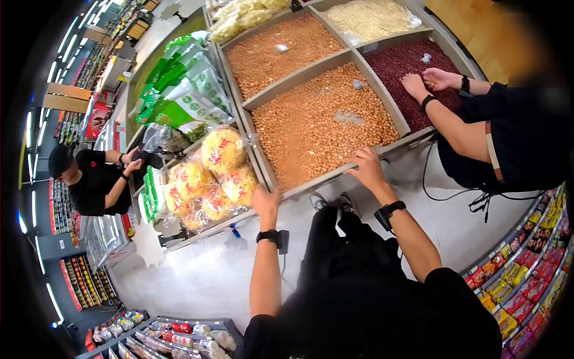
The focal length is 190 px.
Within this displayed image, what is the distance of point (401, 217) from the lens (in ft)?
1.325

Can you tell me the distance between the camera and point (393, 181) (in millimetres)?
1327

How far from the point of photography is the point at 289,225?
4.916 ft

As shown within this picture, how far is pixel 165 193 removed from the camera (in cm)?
59.0

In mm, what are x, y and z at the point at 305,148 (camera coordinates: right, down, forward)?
(19, -143, 654)

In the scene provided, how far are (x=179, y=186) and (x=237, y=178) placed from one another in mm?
255

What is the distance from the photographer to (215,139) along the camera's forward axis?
0.532 metres

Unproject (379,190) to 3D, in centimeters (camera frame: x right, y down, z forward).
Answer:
(21.4, 0.8, 47.2)

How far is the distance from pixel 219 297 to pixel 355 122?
237.7cm

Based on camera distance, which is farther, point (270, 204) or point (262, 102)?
point (262, 102)

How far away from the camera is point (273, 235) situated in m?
0.468

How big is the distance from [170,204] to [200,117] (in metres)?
0.358

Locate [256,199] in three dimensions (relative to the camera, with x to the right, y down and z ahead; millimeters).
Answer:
(-132, 33, 541)

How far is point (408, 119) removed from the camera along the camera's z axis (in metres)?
0.572

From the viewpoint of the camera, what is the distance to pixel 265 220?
50.9cm

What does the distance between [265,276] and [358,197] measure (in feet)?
4.209

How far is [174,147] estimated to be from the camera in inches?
26.57

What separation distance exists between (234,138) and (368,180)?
0.424 metres

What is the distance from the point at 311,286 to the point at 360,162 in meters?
0.353
